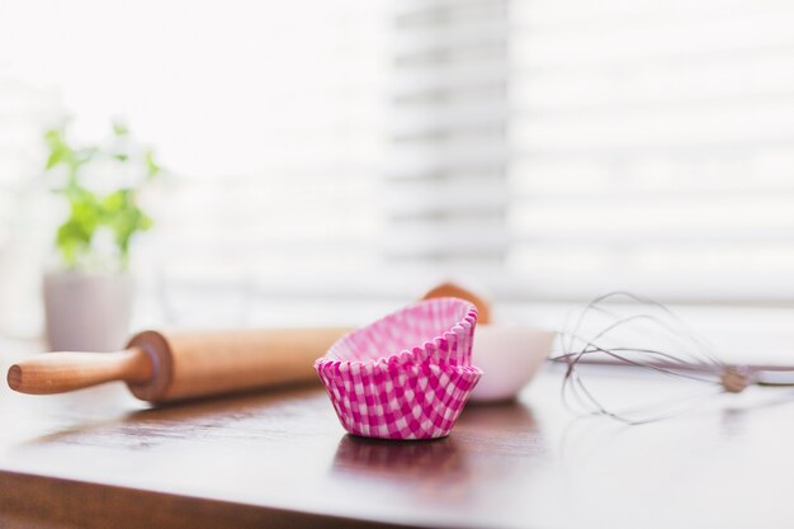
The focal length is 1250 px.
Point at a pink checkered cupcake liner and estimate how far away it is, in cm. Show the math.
Location: (403, 372)
Endpoints: (336, 411), (476, 322)
Size in pixels = √((476 − 336)² + (411 − 322)²) = 166 px
True size ≈ 8.0 cm
Distance = focal length × true size ÷ size in pixels = 1250 × 8.0 ÷ 166 = 60.2 cm
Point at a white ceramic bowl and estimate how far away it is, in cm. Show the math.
Location: (507, 359)
Endpoints: (469, 400), (535, 329)
Size in pixels = √((535 − 469)² + (400 − 329)²) = 97 px
True size ≈ 5.7 cm
Distance = focal length × true size ÷ size in pixels = 1250 × 5.7 ÷ 97 = 73.5 cm
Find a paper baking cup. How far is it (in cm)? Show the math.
Location: (398, 397)
Endpoints: (329, 395), (467, 398)
Size in pixels = √((467 − 329)² + (398 − 395)²) = 138 px
True size ≈ 6.7 cm
Distance = focal length × true size ÷ size in pixels = 1250 × 6.7 ÷ 138 = 60.7 cm
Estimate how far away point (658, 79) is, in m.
1.024
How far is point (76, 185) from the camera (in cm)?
107.0
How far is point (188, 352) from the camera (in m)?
0.714
